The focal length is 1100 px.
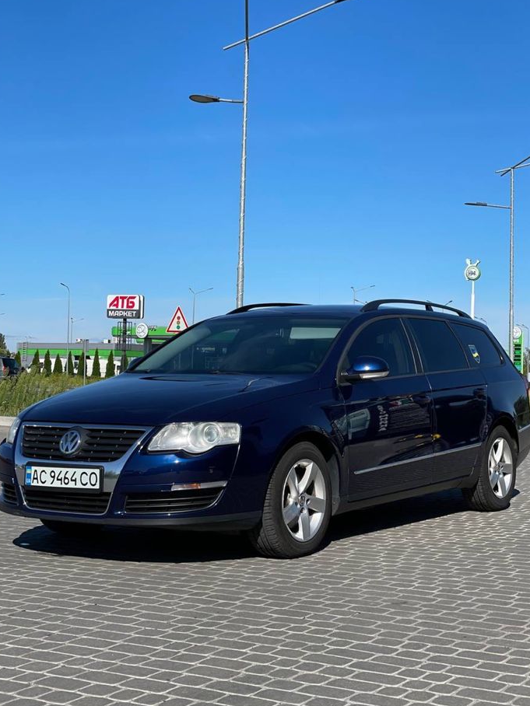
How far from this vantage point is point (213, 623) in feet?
17.4

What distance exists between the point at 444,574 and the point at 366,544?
3.80 feet

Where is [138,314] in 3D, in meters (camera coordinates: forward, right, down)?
(36.30, -4.19, -1.27)

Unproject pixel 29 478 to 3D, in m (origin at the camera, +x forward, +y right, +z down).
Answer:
(6.93, -1.48, 0.79)

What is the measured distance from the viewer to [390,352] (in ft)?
27.7

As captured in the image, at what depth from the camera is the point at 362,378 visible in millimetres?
7688

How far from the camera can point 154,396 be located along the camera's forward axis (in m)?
7.06

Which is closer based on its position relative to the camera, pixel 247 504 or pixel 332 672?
pixel 332 672

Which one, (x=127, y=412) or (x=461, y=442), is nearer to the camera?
(x=127, y=412)

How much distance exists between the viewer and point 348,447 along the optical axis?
7.50m

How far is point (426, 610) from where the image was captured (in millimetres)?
5674

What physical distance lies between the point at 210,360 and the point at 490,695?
436cm

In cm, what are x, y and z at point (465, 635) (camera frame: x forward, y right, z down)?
(514, 93, 132)

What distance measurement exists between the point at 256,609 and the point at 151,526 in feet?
3.89

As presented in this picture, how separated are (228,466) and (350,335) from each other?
6.05ft

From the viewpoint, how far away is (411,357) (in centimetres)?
866

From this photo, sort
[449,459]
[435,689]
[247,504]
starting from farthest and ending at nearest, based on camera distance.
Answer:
[449,459] → [247,504] → [435,689]

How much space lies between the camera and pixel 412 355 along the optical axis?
8682mm

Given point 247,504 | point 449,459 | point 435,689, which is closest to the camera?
point 435,689

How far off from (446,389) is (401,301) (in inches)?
32.9

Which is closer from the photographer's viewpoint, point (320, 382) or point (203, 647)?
point (203, 647)

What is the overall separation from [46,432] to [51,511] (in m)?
0.50

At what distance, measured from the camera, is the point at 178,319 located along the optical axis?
27.8m
